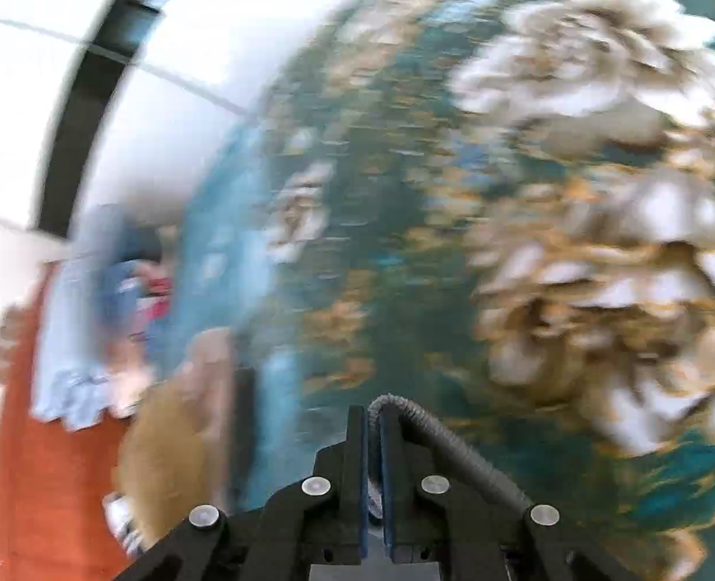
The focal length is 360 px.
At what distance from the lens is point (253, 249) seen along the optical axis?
0.60 metres

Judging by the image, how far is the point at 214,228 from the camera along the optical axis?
87.0 cm

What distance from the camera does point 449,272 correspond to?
0.27m

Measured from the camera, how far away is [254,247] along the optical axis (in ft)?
1.96

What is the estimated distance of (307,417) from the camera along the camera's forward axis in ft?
1.13

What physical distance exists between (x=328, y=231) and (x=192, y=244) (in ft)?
2.58

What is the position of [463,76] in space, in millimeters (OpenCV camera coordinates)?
(111, -235, 324)

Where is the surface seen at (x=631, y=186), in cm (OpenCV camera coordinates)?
(17.1, -7.1, 16.9)

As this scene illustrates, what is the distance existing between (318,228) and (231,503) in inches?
14.79

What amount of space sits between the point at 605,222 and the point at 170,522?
0.50 m

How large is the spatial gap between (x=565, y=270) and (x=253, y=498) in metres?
0.42

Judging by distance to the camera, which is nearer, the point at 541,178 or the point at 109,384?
the point at 541,178

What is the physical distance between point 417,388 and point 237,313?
1.316 ft

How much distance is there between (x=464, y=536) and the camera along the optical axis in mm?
56

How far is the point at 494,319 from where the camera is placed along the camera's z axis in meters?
0.22

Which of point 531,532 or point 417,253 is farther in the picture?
point 417,253

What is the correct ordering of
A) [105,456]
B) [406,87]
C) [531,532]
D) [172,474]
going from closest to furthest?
[531,532] < [172,474] < [406,87] < [105,456]

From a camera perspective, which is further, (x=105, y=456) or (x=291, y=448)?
(x=105, y=456)

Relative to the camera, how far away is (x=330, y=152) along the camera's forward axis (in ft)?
1.61

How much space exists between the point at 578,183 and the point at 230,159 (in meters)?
1.05

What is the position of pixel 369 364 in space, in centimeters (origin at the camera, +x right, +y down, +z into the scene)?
(1.0, 6.3, 30.1)

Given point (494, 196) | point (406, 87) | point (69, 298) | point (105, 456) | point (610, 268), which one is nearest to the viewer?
point (610, 268)

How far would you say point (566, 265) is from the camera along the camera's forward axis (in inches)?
7.63
